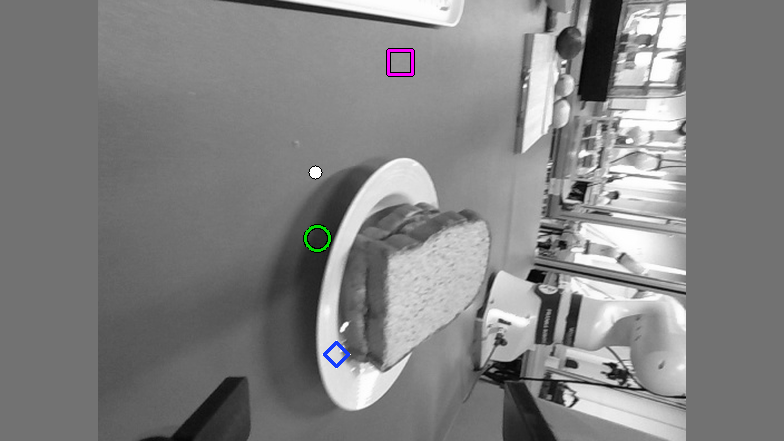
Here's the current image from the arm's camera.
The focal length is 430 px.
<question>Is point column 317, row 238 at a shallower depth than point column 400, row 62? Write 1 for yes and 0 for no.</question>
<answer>1</answer>
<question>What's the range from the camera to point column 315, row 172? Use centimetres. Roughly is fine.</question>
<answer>31 cm</answer>
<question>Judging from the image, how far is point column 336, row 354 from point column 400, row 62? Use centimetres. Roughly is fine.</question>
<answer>26 cm</answer>
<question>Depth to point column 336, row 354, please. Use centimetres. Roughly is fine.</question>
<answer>32 cm</answer>
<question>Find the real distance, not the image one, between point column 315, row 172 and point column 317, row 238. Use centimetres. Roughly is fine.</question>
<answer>5 cm</answer>
